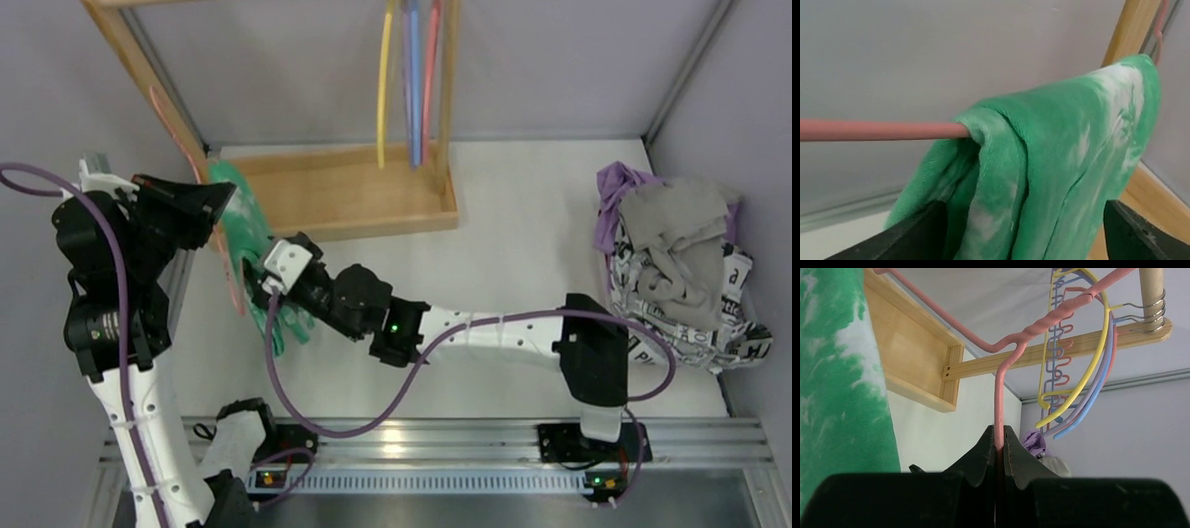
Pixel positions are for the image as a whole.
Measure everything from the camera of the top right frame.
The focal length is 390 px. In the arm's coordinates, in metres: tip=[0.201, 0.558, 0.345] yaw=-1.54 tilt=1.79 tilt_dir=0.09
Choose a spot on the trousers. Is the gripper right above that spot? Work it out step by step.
Trousers: pixel (1034, 173)
Spot straight below the gripper: (1024, 208)
Offset right in the picture ≈ -0.002 m
Offset up in the picture ≈ 0.000 m
Picture right, in the arm's axes = (cos(yaw), sin(yaw)) = (cos(-1.54), sin(-1.54)) = (0.031, -1.000)
Picture up, in the arm's axes = (-sin(yaw), cos(yaw)) = (1.000, 0.031)
Move = offset right · picture right + offset up · picture up = -0.002 · (0.031, -1.000) + 0.000 · (1.000, 0.031) = (0.000, 0.002) m
Target = tip + move = (0.201, 0.558) + (0.000, 0.002) = (0.201, 0.560) m
Distance to move = √(0.000² + 0.002²) = 0.002 m
Lined up (within 0.02 m)? 0.002 < 0.02, so yes
